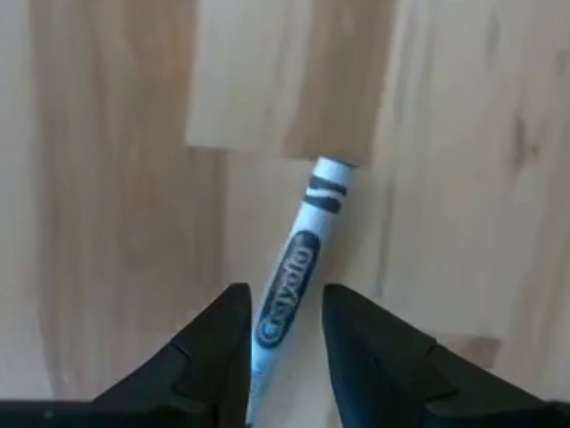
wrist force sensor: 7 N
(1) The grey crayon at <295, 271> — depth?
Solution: 11.3 centimeters
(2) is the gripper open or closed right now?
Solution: it's open, with a gap between the fingers.
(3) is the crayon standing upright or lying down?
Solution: it's lying down flat.
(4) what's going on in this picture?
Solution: a pale crayon with dark markings is lying on a wooden surface, with two black gripper fingers near it.
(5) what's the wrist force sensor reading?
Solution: it's reading 7 N.
